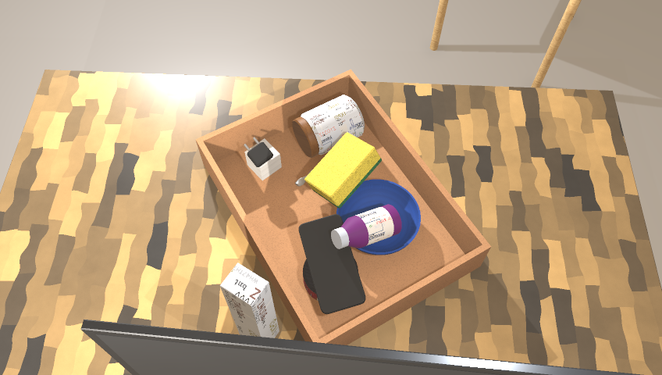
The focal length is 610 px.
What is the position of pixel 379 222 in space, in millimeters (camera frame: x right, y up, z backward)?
(73, -52, -913)

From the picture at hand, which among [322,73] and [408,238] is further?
[322,73]

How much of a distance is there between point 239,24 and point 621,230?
1.618 meters

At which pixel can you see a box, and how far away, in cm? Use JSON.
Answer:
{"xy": [250, 303], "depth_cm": 72.8}

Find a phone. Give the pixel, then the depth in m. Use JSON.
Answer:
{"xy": [331, 266], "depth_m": 0.910}

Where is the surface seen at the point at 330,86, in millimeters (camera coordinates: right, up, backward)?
(-1, 178, -1069)

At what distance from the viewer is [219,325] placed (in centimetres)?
91.9

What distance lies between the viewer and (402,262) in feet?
3.183

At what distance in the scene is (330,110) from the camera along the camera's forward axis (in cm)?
102.4

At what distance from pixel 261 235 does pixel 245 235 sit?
0.026m

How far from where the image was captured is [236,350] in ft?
1.540

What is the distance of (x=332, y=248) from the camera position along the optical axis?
0.919 m

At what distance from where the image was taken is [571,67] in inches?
84.27

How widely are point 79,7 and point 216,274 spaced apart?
1.717m

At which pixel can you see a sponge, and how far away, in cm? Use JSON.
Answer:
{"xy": [343, 169], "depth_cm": 96.7}

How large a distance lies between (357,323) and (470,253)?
0.657 feet

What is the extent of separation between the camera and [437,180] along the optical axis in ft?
3.160

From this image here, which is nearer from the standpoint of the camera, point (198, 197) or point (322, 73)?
point (198, 197)

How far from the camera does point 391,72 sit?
6.964ft

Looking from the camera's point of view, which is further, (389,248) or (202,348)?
(389,248)

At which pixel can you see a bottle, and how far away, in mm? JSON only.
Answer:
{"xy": [368, 228], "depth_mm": 902}
